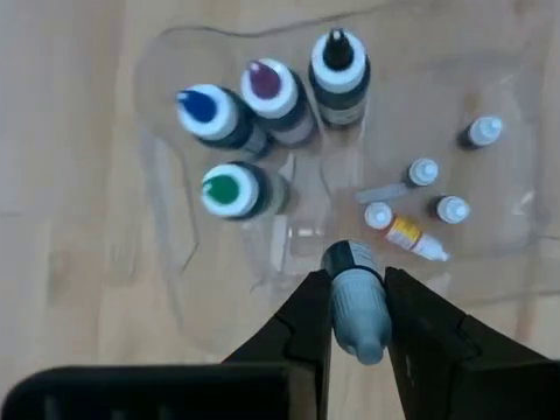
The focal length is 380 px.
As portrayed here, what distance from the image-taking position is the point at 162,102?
31.4 centimetres

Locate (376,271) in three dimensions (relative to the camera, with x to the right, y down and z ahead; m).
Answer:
(0.027, 0.017, 0.103)

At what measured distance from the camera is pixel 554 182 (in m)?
0.26

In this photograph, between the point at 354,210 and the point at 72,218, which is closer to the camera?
the point at 354,210

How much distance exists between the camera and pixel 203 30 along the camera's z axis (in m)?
0.31

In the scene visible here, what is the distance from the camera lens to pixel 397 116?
278 mm

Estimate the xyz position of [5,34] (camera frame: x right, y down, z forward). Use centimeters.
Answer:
(-22.9, -14.7, 34.0)

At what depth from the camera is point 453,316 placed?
0.07 meters

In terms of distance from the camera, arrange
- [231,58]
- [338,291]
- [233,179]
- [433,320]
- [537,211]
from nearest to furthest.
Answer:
[433,320] → [338,291] → [233,179] → [537,211] → [231,58]

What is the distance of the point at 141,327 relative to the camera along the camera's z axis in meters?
0.32

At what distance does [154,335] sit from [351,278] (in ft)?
0.85

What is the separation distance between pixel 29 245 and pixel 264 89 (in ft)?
0.86

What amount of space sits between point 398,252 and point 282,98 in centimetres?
15.0

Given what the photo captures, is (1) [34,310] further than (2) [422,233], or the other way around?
(1) [34,310]

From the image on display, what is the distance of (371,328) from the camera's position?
86mm

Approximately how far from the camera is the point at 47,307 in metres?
0.33

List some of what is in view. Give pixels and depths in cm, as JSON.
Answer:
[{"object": "small grey-capped bottle", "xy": [357, 306], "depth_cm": 9.0}]

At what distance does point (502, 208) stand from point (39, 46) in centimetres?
39.4
